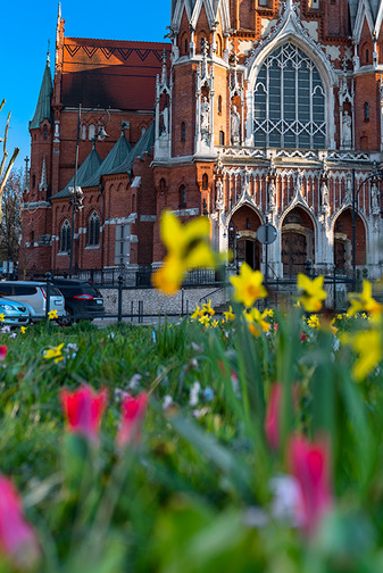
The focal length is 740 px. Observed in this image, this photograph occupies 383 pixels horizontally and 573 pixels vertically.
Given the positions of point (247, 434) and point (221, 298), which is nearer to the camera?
point (247, 434)

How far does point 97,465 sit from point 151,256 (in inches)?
1582

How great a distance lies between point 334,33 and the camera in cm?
4141

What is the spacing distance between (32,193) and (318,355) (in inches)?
2101

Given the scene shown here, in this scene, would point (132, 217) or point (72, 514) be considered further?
point (132, 217)

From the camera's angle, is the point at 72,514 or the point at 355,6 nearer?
the point at 72,514

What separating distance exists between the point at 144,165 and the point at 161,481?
4155cm

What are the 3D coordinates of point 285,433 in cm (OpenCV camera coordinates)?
(22, 34, 180)

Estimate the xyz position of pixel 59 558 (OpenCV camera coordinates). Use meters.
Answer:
(-0.29, 0.60, 1.74)

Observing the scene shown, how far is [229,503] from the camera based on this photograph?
6.38 feet

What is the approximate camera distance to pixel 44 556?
147 cm

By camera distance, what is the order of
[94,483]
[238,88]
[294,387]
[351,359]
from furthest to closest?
[238,88] > [351,359] > [294,387] > [94,483]

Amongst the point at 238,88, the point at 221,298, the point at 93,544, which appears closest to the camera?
the point at 93,544

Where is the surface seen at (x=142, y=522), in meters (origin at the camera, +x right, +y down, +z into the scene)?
(-0.11, 0.53, 1.75)

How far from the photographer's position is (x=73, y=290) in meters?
22.2

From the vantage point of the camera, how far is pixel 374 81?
40.0 meters

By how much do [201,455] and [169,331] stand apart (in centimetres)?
398

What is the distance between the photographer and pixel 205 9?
3873 centimetres

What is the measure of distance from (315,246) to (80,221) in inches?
637

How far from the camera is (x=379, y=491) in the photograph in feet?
5.54

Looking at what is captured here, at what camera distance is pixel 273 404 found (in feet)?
7.23

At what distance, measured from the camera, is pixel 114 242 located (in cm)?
4405

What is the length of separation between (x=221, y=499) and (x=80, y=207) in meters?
45.4
